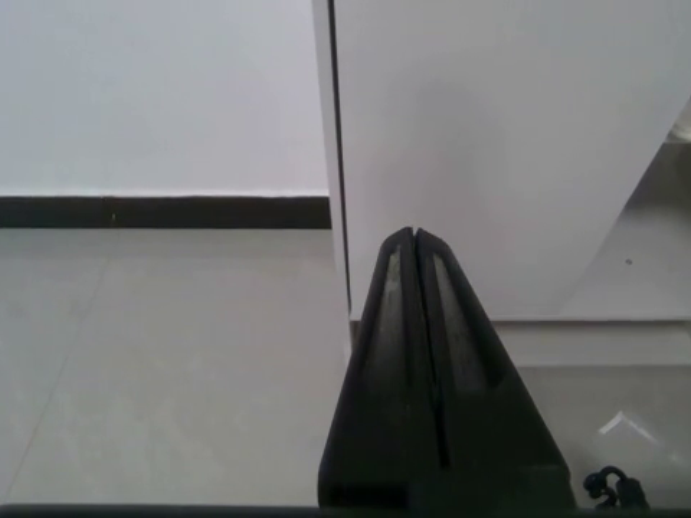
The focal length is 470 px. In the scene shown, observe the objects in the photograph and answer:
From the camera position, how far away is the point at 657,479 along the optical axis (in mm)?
604

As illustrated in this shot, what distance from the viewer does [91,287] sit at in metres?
0.79

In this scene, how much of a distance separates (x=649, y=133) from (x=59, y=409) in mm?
781

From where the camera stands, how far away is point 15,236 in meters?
0.85

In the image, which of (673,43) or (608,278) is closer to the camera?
(673,43)

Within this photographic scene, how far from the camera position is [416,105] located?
0.34m

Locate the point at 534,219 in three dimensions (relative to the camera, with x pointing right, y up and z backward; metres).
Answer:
(0.177, 0.037, -0.431)

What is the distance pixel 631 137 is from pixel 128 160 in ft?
2.25

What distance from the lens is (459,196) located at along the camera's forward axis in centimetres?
40.9

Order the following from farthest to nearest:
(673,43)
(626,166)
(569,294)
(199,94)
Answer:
1. (199,94)
2. (569,294)
3. (626,166)
4. (673,43)

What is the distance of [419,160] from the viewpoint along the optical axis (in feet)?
1.24

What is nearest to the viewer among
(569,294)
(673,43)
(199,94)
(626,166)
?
(673,43)

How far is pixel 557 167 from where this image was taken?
38.2 cm

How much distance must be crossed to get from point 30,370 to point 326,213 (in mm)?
502

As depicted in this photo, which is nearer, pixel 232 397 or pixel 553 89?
pixel 553 89

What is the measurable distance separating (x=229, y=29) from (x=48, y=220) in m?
0.50

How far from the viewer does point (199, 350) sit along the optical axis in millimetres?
718

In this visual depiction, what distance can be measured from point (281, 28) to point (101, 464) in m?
0.61

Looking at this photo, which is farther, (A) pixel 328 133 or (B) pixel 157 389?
(B) pixel 157 389

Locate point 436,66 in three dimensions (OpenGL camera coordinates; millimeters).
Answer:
(62, 131, -317)

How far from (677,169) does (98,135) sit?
34.95 inches

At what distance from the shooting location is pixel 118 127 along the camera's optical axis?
702mm

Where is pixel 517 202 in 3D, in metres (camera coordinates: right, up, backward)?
(0.153, 0.051, -0.413)
